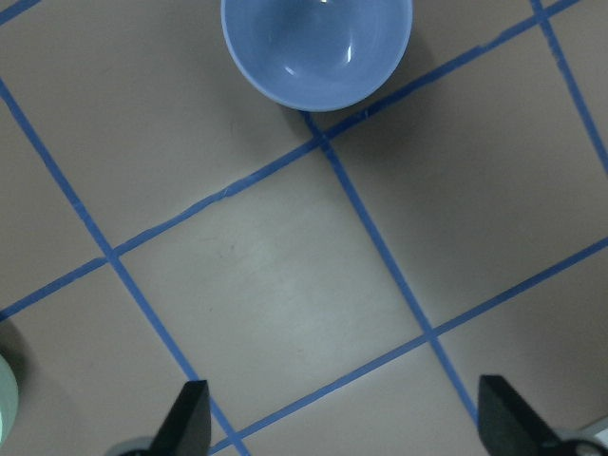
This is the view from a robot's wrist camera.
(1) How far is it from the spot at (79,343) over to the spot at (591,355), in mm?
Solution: Around 544 millimeters.
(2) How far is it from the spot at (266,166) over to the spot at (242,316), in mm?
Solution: Around 156 millimeters.
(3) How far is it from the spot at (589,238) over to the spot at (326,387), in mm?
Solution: Around 316 millimeters.
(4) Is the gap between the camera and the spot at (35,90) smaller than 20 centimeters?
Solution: No
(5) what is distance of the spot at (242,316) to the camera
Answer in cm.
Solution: Approximately 45.5 centimeters.
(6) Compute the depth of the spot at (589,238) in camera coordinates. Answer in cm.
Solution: 45.7 centimeters or so.
